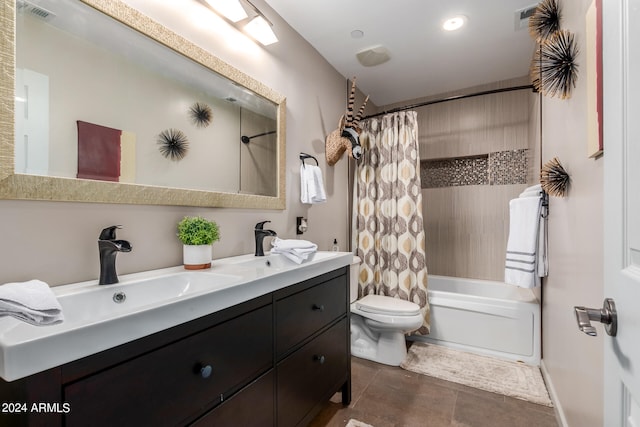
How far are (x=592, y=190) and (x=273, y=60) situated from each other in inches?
72.1

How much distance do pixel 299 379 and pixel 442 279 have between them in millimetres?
2314

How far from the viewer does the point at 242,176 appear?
66.7 inches

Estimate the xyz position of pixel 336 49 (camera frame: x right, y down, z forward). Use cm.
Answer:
(13, -132, 235)

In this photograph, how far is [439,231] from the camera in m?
3.29

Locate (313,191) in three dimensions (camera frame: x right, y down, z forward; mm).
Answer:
(-47, -158, 2092)

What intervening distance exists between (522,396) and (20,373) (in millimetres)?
2397

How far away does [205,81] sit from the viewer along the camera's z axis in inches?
58.7

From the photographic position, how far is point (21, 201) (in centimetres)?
91

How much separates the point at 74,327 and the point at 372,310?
1.95 meters

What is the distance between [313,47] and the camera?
7.62 ft

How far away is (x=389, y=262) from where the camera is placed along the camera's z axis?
8.66ft

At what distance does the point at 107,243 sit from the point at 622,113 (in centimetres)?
142

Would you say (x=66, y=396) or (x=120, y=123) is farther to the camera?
(x=120, y=123)

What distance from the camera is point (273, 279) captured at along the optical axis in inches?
44.9

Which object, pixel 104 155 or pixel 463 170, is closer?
pixel 104 155

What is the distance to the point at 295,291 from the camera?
50.9 inches

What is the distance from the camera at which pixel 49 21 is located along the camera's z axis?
100 centimetres

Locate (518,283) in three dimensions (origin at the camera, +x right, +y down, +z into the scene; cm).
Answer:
(129, 45, 189)

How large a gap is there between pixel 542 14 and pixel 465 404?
2258 millimetres

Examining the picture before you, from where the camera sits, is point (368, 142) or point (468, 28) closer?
point (468, 28)

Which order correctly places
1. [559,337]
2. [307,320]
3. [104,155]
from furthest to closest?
[559,337] > [307,320] > [104,155]

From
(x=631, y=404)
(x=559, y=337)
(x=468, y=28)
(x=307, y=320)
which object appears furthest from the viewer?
(x=468, y=28)
